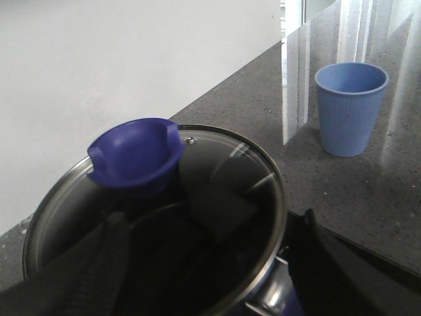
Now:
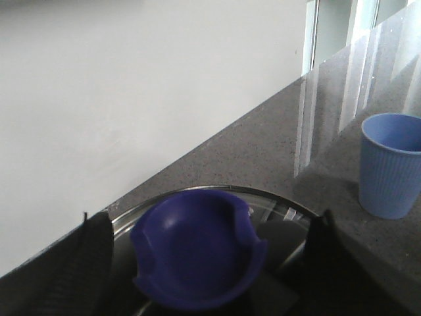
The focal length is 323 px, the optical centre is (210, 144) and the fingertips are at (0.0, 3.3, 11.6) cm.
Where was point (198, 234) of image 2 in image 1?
[140, 148]
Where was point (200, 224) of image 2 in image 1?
[142, 142]
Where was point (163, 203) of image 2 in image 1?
[114, 129]
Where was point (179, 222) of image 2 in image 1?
[126, 141]
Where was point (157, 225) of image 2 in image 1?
[108, 144]
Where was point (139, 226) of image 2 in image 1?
[94, 144]
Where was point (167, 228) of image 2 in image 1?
[116, 145]
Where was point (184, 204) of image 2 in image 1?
[131, 129]
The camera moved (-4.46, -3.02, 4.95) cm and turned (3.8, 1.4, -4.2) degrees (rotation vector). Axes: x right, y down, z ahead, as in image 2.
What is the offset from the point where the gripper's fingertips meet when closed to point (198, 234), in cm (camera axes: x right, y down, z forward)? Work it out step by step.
In image 1: (140, 148)
Lens distortion: small
With the camera's turn undone = (140, 148) rotated by (-3.8, -1.4, 4.2) degrees = (131, 164)
Shift in y = 164 - 234 = -70 px
Pixels from centre = 164 - 144 = 20 px
Depth = (focal length * move down - pixels from centre * move ahead) / shift = (323 * (-3.02) - 20 * 4.95) / (-70) = (-975.46 - 99) / (-70) = -1074.46 / (-70) = 15.3 cm
Right of the camera = (x - centre x) * depth / focal length = (198 - 210) * 15.3 / 323 = -0.6 cm
Down from the camera = (y - centre y) * depth / focal length = (234 - 144) * 15.3 / 323 = 4.3 cm
From the fingertips = (right, down, depth) - fingertips = (-0.6, 4.3, 15.3) - (0.0, 3.3, 11.6) = (-0.6, 1.0, 3.7) cm
Between the fingers? no
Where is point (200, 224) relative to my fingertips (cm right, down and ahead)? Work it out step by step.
In image 1: (142, 142)
Lens distortion: small
With the camera's turn undone = (142, 142) rotated by (-3.8, -1.4, 4.2) degrees = (133, 158)
Shift in x = 133 - 200 = -67 px
Pixels from centre = 133 - 210 = -77 px
Depth = (focal length * move right - pixels from centre * move ahead) / shift = (323 * (-4.46) - (-77) * 4.95) / (-67) = (-1440.58 - (-381.15)) / (-67) = -1059.43 / (-67) = 15.8 cm
Right of the camera = (x - centre x) * depth / focal length = (200 - 210) * 15.8 / 323 = -0.5 cm
Down from the camera = (y - centre y) * depth / focal length = (224 - 144) * 15.8 / 323 = 3.9 cm
From the fingertips = (right, down, depth) - fingertips = (-0.5, 3.9, 15.8) - (0.0, 3.3, 11.6) = (-0.5, 0.6, 4.2) cm
Between the fingers? no
